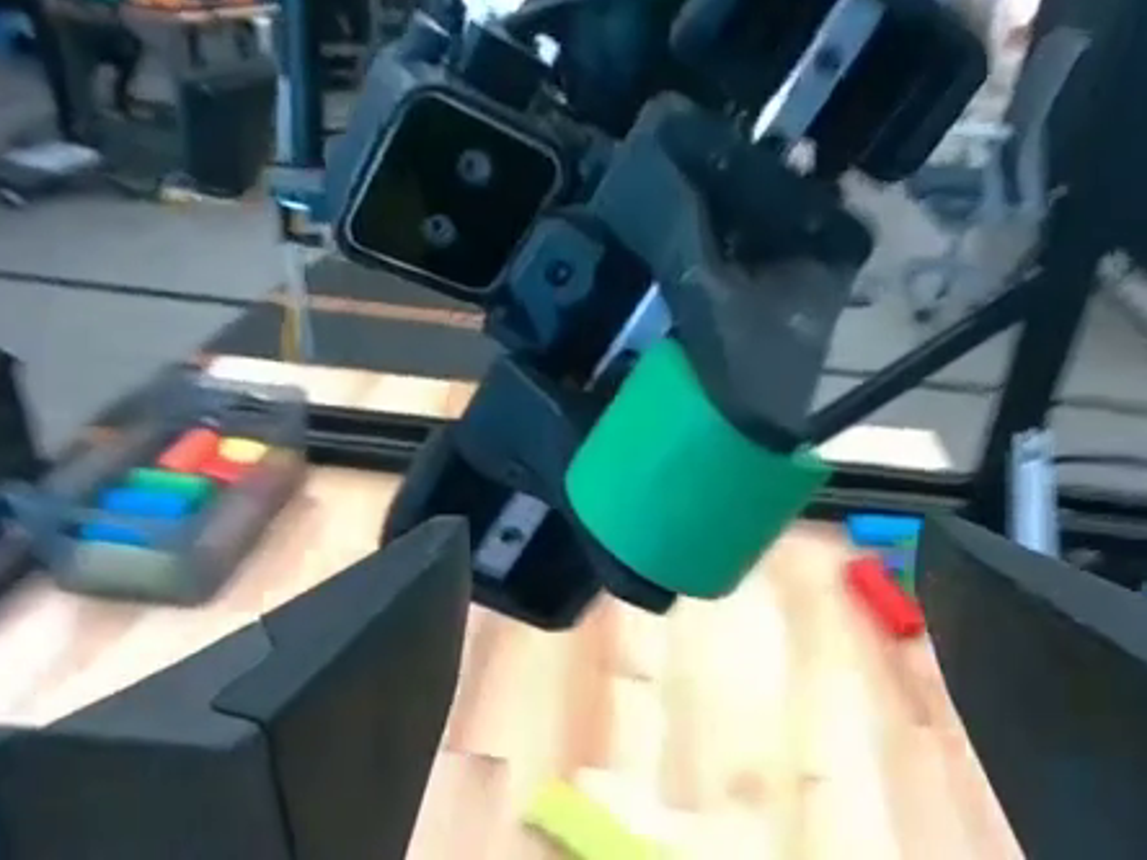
Let me know whether the green block exceeds 3.4 inches in width.
nope
What's the camera's distance to the green block?
Approximately 5.2 inches.
